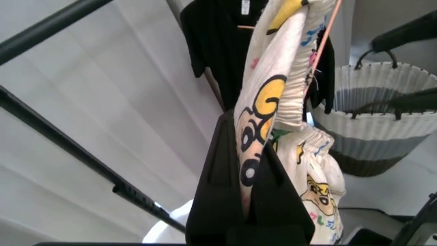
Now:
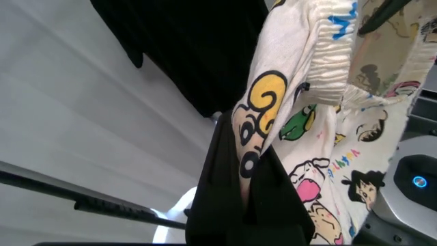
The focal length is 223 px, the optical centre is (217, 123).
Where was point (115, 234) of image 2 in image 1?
[122, 219]
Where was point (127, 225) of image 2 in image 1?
[135, 214]
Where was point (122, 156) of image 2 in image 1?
[154, 152]
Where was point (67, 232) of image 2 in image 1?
[86, 205]
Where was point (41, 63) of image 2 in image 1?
[118, 54]
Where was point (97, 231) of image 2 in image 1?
[109, 212]
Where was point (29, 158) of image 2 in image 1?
[80, 132]
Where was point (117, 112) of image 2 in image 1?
[163, 111]
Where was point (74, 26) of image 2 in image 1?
[154, 30]
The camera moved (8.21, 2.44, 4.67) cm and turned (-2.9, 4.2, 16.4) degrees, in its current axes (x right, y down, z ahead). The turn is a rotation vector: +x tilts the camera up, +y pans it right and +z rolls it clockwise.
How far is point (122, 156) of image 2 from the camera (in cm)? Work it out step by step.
Match in image 1: (154, 152)
Lens distortion: small
Corrected for the turn = (154, 152) rotated by (2.9, -4.2, -16.4) degrees = (146, 160)
Parallax in x = 146 - 122 = 24 px
Pixels from centre = 146 - 217 = -71 px
Depth = (focal length * move right - pixels from centre * move ahead) / parallax = (223 * 8.21 - (-71) * 4.67) / 24 = (1830.83 - (-331.57)) / 24 = 2162.4 / 24 = 90.1 cm
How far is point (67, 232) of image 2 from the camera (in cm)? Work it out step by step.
Match in image 1: (86, 205)
Lens distortion: small
Corrected for the turn = (86, 205) rotated by (2.9, -4.2, -16.4) degrees = (94, 232)
Parallax in x = 94 - 67 = 27 px
Pixels from centre = 94 - 217 = -123 px
Depth = (focal length * move right - pixels from centre * move ahead) / parallax = (223 * 8.21 - (-123) * 4.67) / 27 = (1830.83 - (-574.41)) / 27 = 2405.24 / 27 = 89.1 cm
